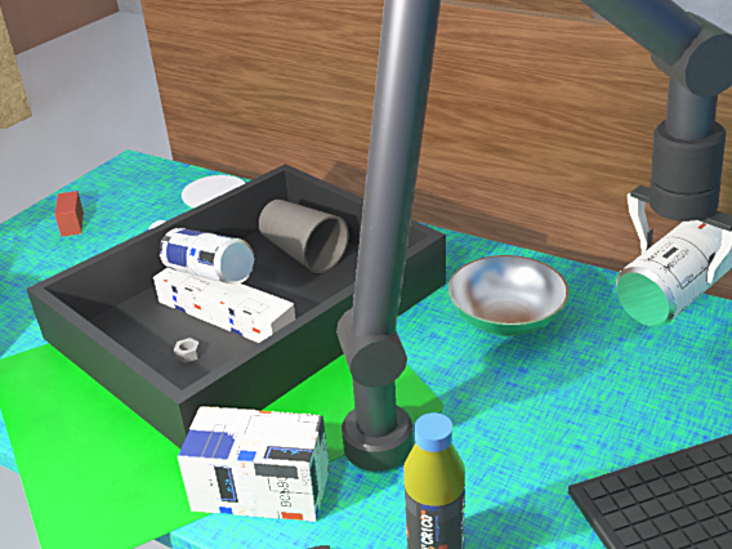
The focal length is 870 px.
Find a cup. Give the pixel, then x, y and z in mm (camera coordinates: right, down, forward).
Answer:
(297, 231), at (-88, -55, 1119)

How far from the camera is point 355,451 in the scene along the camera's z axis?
85.5 cm

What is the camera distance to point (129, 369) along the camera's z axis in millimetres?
906

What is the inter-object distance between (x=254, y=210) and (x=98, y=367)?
34.8 centimetres

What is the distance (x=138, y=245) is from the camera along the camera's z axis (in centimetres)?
110.8

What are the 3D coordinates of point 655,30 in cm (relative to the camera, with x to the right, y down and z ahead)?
(22.8, -19.2, 68.1)

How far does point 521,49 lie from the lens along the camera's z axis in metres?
1.151

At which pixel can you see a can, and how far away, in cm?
[672, 273], 80.4 cm

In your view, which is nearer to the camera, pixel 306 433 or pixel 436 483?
pixel 436 483

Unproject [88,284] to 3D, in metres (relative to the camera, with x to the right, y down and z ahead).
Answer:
(-0.337, 0.012, 1.075)

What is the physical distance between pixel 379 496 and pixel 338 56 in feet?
2.356

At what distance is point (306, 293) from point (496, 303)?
0.242 meters

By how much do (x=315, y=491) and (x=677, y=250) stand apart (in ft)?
1.345

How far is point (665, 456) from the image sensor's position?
2.753 feet

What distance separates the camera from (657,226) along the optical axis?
118.1 centimetres

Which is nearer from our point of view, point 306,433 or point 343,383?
point 306,433

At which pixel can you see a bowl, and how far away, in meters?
[508,294], 1.087 meters

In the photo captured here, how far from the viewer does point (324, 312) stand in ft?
3.157

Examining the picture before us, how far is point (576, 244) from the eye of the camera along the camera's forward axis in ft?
4.148
